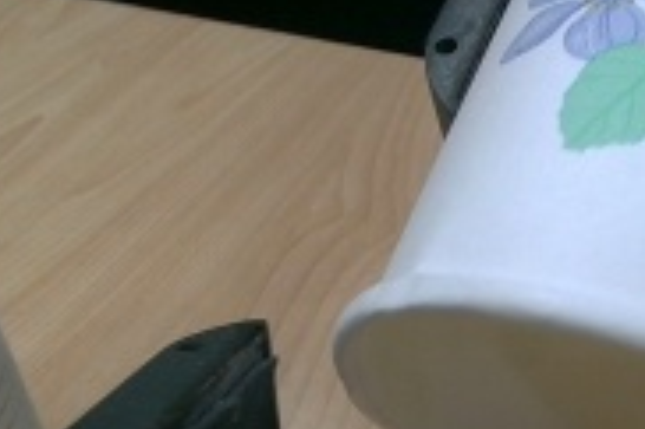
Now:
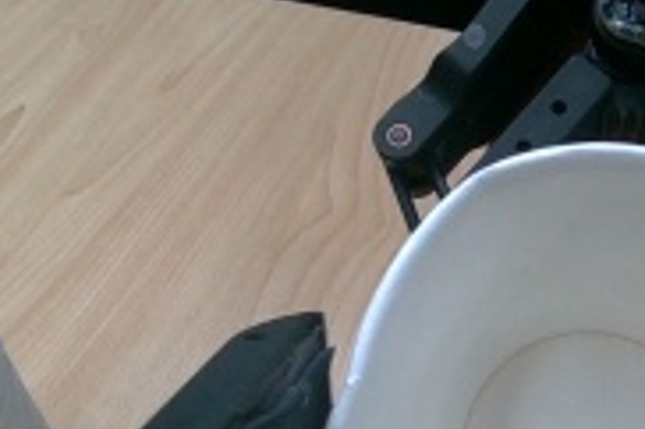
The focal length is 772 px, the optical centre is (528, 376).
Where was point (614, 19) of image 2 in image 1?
moved
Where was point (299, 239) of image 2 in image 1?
[308, 238]
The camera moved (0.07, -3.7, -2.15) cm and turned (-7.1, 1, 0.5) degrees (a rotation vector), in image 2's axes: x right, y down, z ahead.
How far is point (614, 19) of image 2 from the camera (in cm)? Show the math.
Same point in image 1: it moved, so can't triangulate
Depth by eye ≈ 14.8 cm
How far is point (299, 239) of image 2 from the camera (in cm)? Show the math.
Same point in image 1: (308, 238)
Lens distortion: small
Without the rotation = (308, 238) rotated by (7.1, -1, -0.5) degrees = (285, 138)
Disparity in y = 138 - 239 = -101 px
Pixels from centre = 138 - 376 = -238 px
Depth = (focal length × move down - pixels from centre × move ahead) / disparity = (772 × (-3.7) - (-238) × (-2.15)) / (-101) = (-2856.4 - 511.7) / (-101) = -3368.1 / (-101) = 33.3 cm
